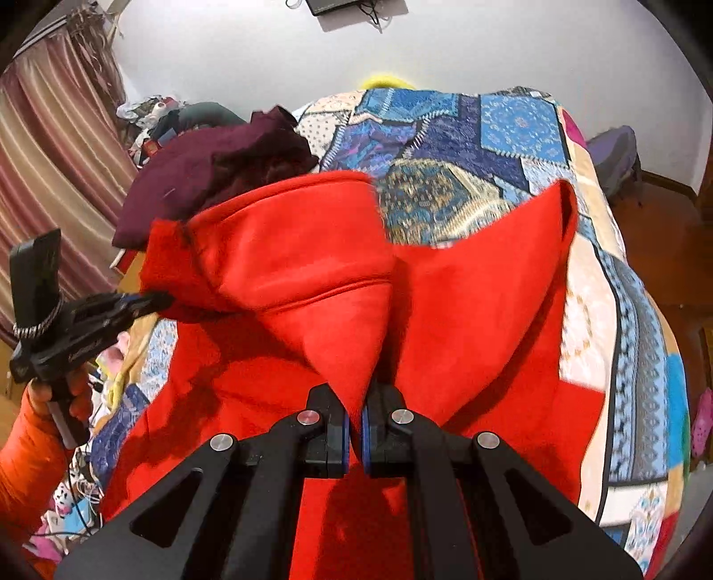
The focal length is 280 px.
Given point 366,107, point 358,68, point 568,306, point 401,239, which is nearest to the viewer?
point 568,306

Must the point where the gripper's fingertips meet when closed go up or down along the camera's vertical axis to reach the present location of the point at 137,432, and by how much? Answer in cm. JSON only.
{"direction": "down", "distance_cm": 17.1}

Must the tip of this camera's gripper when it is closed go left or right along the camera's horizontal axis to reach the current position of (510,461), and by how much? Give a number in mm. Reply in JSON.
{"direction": "right", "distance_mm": 42}

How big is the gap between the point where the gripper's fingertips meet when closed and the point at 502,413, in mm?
95

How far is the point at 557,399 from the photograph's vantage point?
0.126m

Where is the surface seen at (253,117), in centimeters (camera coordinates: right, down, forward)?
(-11.5, -21.9, 26.9)

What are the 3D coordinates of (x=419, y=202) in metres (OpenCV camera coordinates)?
(0.079, -0.103, 0.281)

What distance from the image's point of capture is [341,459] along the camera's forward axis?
6.6 cm

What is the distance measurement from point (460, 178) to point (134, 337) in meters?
0.645

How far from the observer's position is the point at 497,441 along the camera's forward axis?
2.42 inches

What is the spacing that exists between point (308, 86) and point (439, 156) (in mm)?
1228

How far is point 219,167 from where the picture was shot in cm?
26.2

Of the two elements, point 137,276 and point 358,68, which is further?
point 358,68

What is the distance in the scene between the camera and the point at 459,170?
1.076 feet

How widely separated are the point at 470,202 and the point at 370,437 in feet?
0.820

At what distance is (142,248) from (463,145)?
0.581m

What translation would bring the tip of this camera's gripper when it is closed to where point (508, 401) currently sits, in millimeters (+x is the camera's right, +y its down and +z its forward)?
(94, 26, 5)

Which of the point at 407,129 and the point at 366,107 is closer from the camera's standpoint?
the point at 407,129

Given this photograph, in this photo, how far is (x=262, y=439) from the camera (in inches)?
2.77

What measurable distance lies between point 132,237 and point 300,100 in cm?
135.8

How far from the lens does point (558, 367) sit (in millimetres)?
140

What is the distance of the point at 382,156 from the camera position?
1.249ft

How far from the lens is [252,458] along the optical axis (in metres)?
0.063

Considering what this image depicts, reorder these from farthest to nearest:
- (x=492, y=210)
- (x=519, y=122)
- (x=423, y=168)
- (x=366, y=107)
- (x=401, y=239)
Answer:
(x=366, y=107)
(x=519, y=122)
(x=423, y=168)
(x=401, y=239)
(x=492, y=210)

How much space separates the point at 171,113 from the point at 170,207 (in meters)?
1.407

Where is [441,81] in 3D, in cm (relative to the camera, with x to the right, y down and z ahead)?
(44.1, -101.0, 93.8)

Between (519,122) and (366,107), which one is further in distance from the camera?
(366,107)
